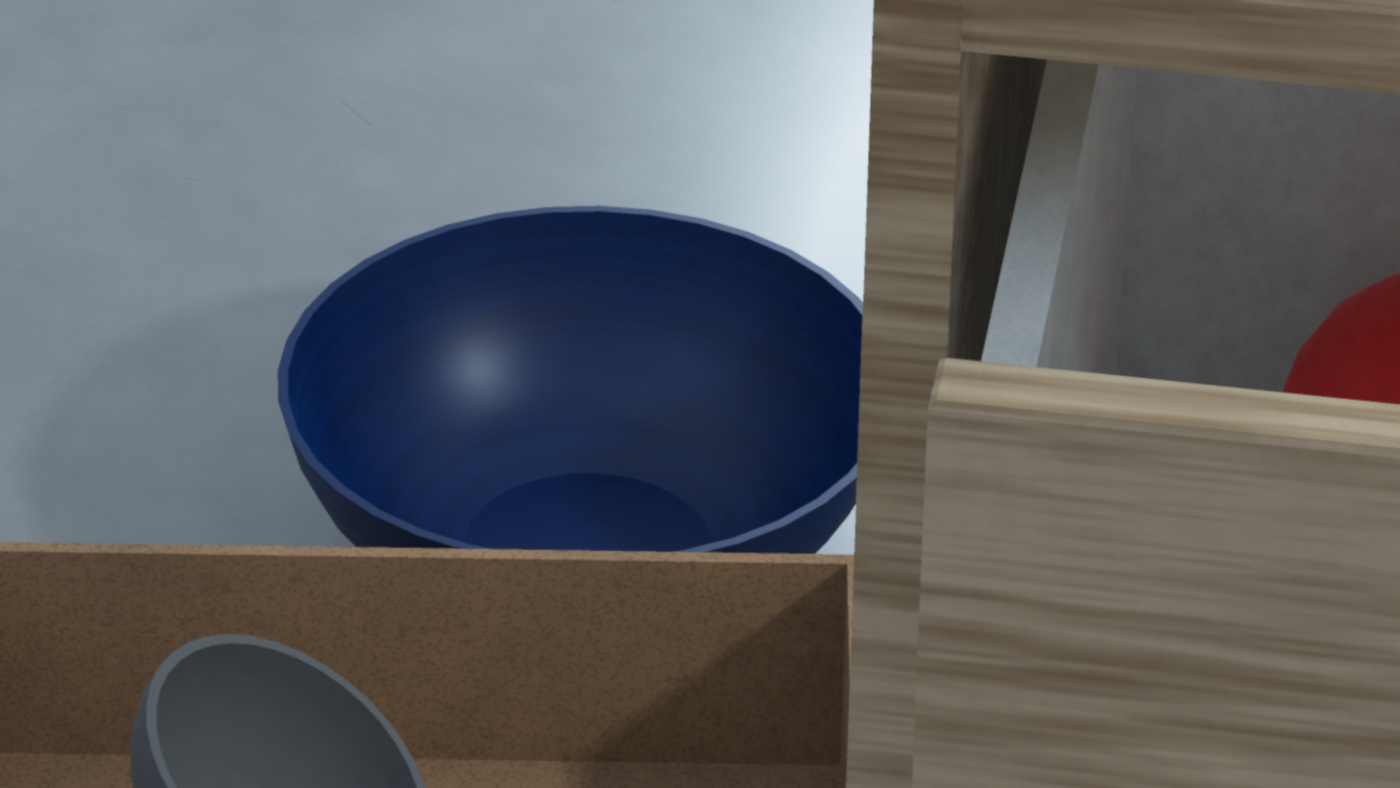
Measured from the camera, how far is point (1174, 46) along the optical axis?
924 mm

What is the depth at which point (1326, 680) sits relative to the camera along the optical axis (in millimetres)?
877

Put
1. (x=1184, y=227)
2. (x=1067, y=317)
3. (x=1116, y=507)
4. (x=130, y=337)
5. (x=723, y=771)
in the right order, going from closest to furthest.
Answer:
1. (x=1116, y=507)
2. (x=1067, y=317)
3. (x=1184, y=227)
4. (x=723, y=771)
5. (x=130, y=337)

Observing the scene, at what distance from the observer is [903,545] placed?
3.224 feet

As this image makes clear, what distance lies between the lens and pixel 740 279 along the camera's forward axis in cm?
193.8

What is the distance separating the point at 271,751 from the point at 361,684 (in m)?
0.088

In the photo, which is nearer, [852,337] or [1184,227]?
[1184,227]

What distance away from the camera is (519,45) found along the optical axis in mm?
2142

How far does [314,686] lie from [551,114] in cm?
42.6

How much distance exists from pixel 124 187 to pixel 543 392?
0.640 feet

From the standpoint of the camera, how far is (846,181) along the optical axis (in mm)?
2077

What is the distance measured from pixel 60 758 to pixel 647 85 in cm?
40.0

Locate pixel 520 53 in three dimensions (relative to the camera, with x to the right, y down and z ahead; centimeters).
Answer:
(-6.0, -11.4, 213.8)

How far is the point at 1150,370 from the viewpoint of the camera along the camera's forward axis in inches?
43.88

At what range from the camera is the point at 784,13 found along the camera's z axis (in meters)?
2.160

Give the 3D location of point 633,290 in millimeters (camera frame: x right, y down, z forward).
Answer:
(-20, -32, 1949)

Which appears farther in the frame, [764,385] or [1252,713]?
[764,385]

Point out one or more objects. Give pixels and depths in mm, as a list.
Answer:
- bowl (580,388): 1950 mm
